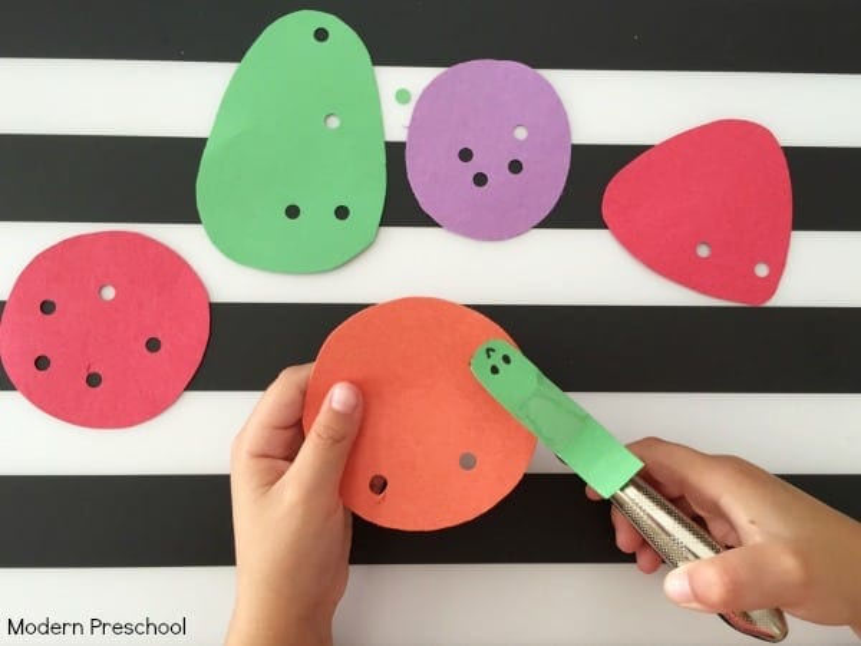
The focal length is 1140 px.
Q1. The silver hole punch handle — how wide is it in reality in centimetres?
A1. 1.7 centimeters

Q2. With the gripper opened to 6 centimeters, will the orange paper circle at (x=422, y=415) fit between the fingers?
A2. no

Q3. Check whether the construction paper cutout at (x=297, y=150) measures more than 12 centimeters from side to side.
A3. no

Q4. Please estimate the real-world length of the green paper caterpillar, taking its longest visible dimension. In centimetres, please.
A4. 7.4 centimeters

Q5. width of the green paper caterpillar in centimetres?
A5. 1.9 centimeters

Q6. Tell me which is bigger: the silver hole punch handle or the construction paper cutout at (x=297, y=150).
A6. the construction paper cutout

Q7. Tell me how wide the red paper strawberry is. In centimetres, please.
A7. 7.5 centimeters

